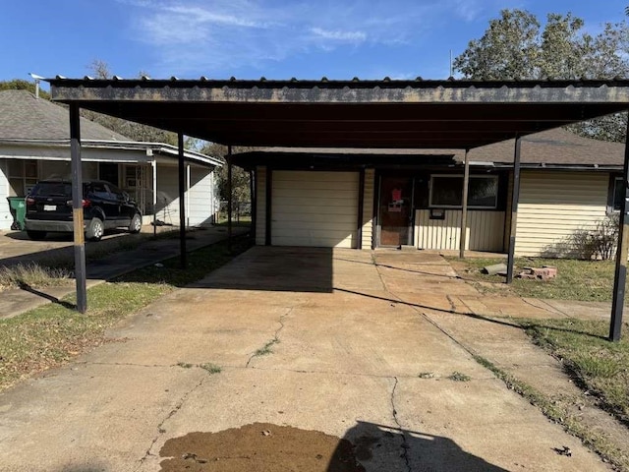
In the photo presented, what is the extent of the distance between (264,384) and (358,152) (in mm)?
10306

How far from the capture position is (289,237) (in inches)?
530

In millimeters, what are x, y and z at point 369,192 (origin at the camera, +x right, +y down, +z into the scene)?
(1556, -1247, 13000)

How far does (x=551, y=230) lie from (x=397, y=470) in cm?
1180

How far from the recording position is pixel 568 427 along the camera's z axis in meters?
3.34

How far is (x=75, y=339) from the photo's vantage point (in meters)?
4.93

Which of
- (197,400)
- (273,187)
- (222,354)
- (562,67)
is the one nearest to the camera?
(197,400)

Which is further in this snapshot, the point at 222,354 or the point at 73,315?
the point at 73,315

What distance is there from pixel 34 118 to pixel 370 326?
1730cm

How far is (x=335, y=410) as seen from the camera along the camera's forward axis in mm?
3514

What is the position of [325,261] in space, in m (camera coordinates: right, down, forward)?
(0.27, 0.60, 10.93)

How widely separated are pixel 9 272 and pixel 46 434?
5.66 metres

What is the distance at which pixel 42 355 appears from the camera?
4422 millimetres

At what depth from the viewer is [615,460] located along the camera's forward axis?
2908 millimetres

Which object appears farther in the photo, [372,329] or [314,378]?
[372,329]

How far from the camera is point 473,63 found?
35500mm

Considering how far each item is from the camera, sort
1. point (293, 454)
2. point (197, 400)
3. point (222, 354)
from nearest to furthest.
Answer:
1. point (293, 454)
2. point (197, 400)
3. point (222, 354)

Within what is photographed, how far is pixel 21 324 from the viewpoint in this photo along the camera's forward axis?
525cm

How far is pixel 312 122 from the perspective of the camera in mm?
7648

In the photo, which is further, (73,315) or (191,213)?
(191,213)

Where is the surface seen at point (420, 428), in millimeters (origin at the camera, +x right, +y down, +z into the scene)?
(763, 1388, 3293)

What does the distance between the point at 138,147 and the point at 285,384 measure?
13453 millimetres

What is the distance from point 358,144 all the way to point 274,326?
258 inches
